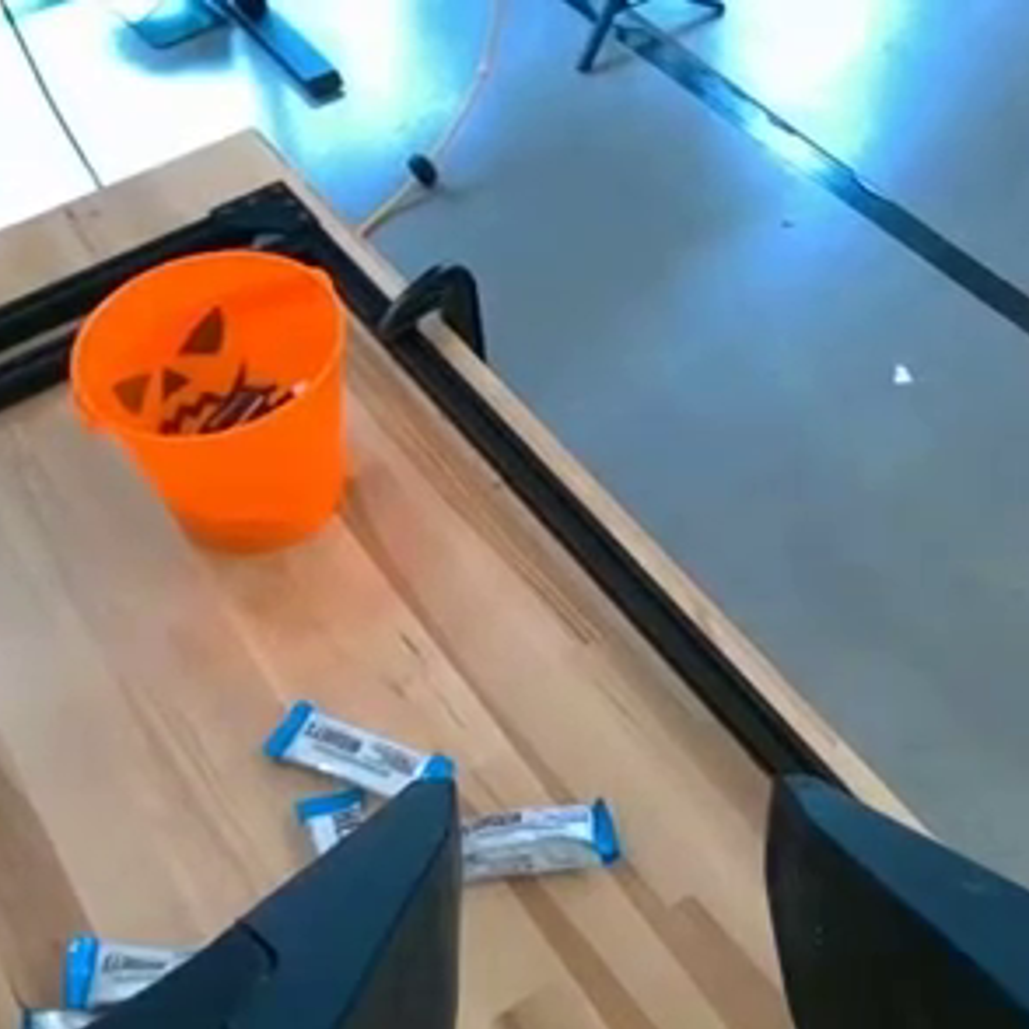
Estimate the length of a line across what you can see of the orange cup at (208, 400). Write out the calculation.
True size ≈ 16.8 cm
Opposite edges: (208, 253), (208, 544)
Size in the image = 544 - 253 = 291 px
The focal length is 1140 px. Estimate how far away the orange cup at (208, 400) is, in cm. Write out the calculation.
Distance from the camera = focal length · true size / size in the image = 1140 · 16.8 / 291 = 65.8 cm
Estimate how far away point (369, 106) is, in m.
2.452
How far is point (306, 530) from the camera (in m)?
0.672
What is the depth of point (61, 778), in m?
0.593
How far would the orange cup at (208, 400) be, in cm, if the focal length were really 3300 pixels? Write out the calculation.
Distance from the camera = focal length · true size / size in the image = 3300 · 16.8 / 291 = 190.5 cm
